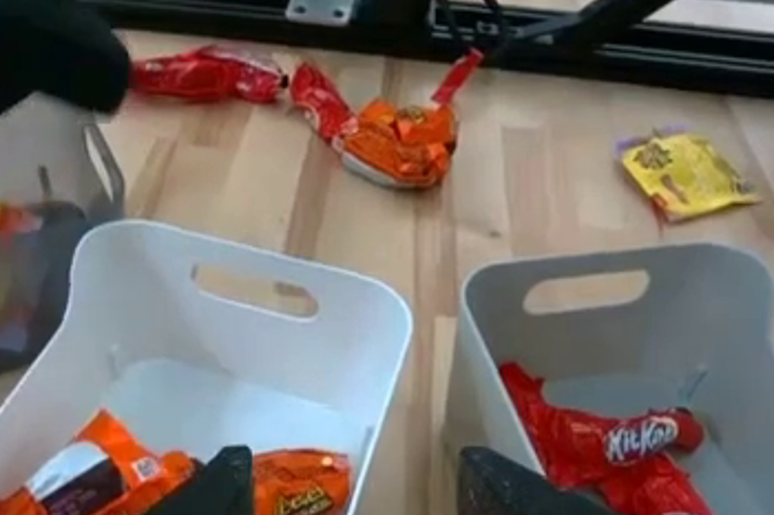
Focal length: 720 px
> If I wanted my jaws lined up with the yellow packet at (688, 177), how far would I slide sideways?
Maybe 9.5 in to the right.
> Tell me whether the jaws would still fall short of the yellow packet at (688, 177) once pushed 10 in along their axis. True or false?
True
